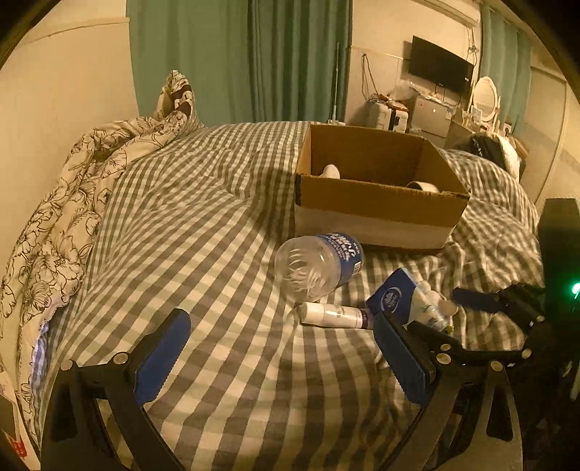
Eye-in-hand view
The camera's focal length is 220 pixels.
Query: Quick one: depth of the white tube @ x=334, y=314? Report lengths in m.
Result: 0.193 m.
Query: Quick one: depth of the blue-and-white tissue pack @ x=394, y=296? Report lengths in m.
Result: 0.185 m.
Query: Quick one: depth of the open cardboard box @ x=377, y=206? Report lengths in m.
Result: 0.224 m.
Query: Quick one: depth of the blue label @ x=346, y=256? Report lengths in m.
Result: 0.212 m.
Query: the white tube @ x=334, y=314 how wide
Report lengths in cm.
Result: 2.2 cm.
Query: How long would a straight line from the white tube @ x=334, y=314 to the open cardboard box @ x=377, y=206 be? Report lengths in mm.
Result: 123 mm.
